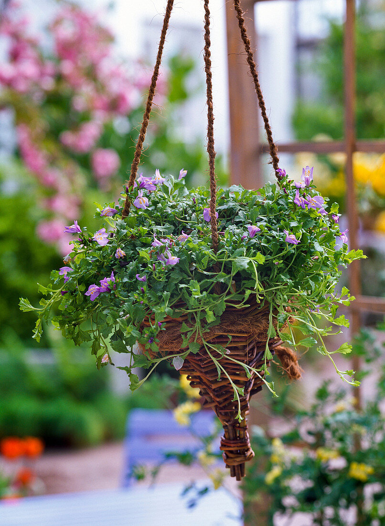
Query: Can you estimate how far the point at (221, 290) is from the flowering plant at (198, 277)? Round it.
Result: roughly 3 cm
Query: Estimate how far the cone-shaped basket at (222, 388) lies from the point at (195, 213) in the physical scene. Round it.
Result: Estimated: 21 cm.
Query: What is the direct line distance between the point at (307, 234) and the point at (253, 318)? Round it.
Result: I get 12 cm.
